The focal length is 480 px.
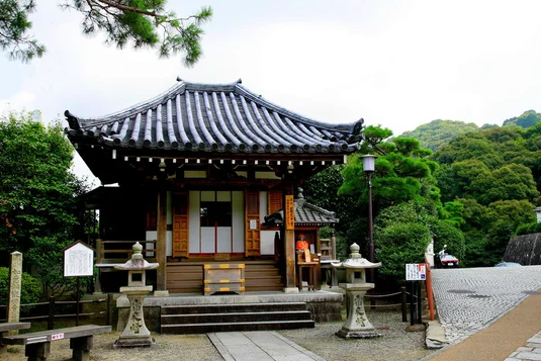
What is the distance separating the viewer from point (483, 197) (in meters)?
41.8

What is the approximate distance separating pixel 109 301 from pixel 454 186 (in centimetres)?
4067

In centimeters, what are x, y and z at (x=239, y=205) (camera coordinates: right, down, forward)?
(-97, 78, 1475)

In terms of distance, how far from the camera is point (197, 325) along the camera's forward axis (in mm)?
10275

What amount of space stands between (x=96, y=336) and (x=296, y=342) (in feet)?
14.4

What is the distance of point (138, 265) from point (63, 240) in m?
5.08

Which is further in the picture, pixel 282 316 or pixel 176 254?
pixel 176 254

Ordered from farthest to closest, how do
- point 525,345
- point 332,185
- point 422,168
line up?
point 332,185 > point 422,168 > point 525,345

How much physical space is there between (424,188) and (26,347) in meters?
21.8

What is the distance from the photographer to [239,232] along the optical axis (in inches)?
576

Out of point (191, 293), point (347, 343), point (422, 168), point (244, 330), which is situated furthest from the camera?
point (422, 168)

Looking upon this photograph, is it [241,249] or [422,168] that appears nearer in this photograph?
[241,249]

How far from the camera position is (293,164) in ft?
39.4

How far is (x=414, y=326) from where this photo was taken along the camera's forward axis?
1012 cm

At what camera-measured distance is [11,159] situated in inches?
524

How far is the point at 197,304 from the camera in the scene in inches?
432

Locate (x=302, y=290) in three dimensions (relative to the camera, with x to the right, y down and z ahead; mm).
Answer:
(886, 3018, 13055)

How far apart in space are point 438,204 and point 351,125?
1701 centimetres

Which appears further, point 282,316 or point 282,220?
point 282,220

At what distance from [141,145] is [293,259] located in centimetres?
485

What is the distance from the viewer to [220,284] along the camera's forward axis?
1211 cm

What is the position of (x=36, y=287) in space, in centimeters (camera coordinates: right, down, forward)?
(-549, 252, 1117)

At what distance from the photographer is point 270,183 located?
12.7m
